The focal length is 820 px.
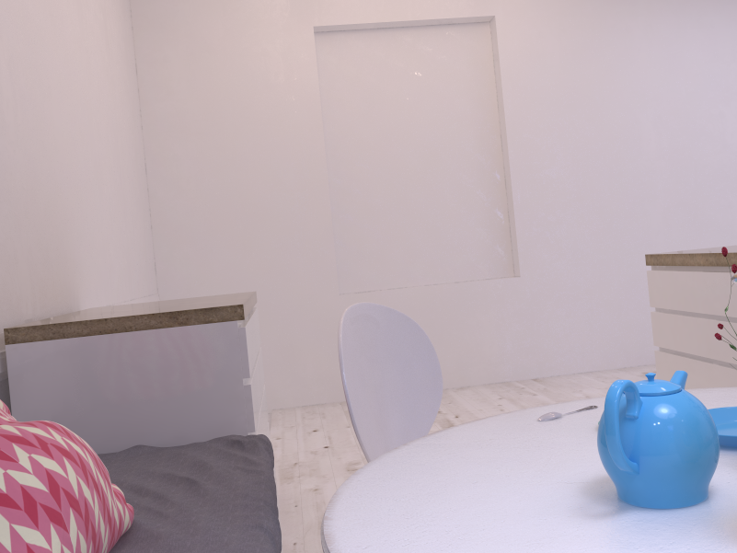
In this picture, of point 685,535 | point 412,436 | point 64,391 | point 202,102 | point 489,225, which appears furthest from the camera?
point 489,225

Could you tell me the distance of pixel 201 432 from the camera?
92.2 inches

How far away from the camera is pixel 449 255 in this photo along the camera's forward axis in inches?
220

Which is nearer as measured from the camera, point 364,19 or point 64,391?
point 64,391

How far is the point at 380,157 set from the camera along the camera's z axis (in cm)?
553

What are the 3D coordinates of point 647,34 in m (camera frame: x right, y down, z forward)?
(1.94, -1.68, 5.57)

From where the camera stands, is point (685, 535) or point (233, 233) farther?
point (233, 233)

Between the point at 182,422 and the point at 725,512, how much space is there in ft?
5.62

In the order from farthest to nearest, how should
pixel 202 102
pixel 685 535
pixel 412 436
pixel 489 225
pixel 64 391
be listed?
pixel 489 225 > pixel 202 102 > pixel 64 391 > pixel 412 436 > pixel 685 535

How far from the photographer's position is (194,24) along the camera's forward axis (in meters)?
5.26

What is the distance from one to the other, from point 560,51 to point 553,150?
0.69 m

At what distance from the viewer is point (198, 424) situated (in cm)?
234

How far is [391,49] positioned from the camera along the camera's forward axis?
5526 mm

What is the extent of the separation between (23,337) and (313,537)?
3.90 ft

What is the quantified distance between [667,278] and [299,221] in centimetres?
280

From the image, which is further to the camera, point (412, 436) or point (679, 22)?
point (679, 22)

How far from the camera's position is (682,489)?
36.2 inches

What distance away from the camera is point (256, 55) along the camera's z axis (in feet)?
17.4

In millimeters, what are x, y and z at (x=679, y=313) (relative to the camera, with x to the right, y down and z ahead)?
(1169, 138, 3042)

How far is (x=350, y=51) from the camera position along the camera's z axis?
18.0ft

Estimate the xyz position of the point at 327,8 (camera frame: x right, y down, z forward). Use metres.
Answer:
(-0.27, -1.77, 5.34)

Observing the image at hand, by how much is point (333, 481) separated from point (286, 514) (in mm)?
421

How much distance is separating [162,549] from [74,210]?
2.22 metres
